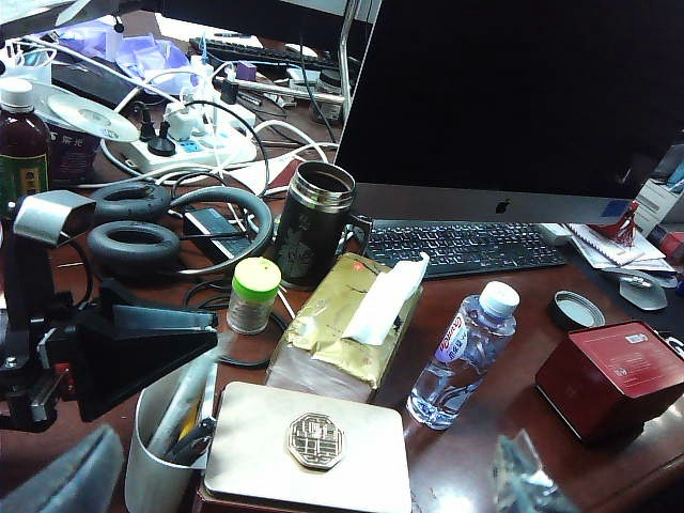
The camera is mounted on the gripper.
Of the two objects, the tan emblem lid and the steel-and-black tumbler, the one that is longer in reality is the steel-and-black tumbler.
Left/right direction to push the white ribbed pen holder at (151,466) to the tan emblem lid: right.
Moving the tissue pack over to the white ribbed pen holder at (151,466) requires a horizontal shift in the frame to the left.
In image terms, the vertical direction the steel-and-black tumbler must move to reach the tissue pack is down.
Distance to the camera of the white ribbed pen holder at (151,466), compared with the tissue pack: closer.
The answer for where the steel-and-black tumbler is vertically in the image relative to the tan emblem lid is up.
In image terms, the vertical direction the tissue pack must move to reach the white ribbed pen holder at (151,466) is down.
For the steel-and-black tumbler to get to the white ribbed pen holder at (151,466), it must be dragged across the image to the left.
